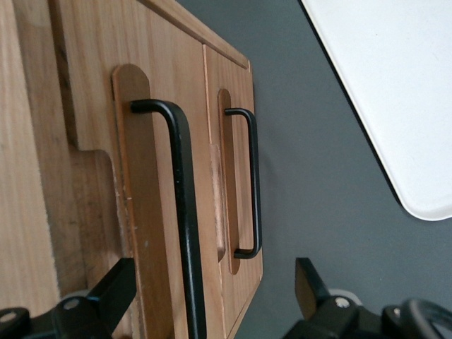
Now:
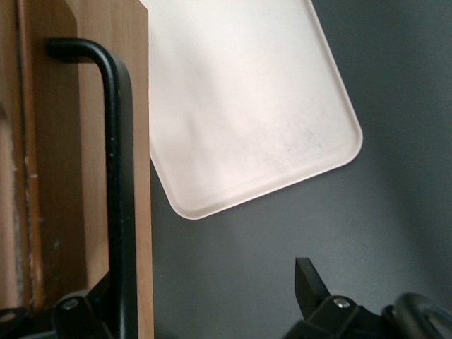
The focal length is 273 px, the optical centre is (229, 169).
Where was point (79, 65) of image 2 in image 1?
moved
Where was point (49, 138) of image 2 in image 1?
moved
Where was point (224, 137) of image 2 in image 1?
out of view
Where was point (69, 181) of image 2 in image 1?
moved
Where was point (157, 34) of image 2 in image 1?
[381, 18]
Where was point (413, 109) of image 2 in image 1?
out of view
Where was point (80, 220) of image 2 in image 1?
moved
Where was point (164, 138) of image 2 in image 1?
[389, 131]
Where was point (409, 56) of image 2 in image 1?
out of view
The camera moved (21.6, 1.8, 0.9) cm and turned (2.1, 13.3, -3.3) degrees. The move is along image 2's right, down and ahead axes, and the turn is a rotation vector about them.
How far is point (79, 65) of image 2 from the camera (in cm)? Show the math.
Match in image 1: it moved, so can't triangulate
Depth ~ 13.1 cm
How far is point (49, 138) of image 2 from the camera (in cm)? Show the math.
Match in image 1: it moved, so can't triangulate
Depth ~ 11.2 cm
